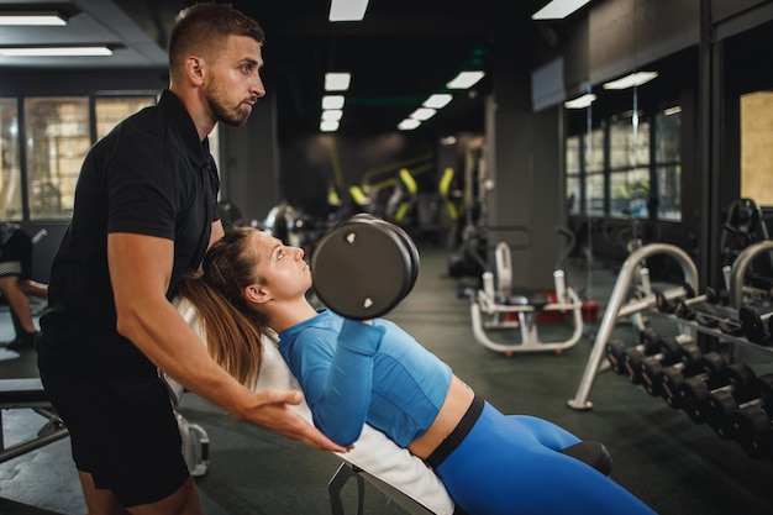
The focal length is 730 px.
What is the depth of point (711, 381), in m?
2.654
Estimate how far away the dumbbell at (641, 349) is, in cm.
324.6
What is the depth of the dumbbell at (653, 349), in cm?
312.3
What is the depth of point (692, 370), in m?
2.822
